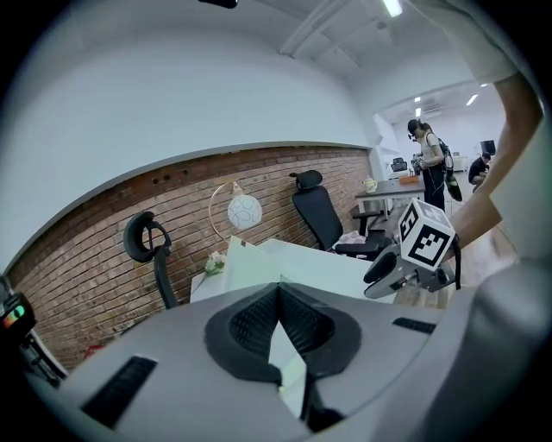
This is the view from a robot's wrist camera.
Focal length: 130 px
> Tell me the distance from the viewpoint to the surface at <213, 221>. No need to be exact. Spell it out.
seven hundred seventy-eight millimetres
> In terms of distance from the camera, does the surface at <301, 262> exceed the surface at <172, 276>? Reply YES or NO.
NO
> Between the surface at <299, 234> and the surface at <376, 264>, what's closest to the camera?
the surface at <376, 264>
> Range to the surface at <184, 177>? No need to be exact. Spell it out.
six hundred seventy-five millimetres
> Tell me how far into the scene the surface at <306, 242> sits, measured from the camera. No need to be exact. Spell it out.
one thousand one hundred ninety-two millimetres
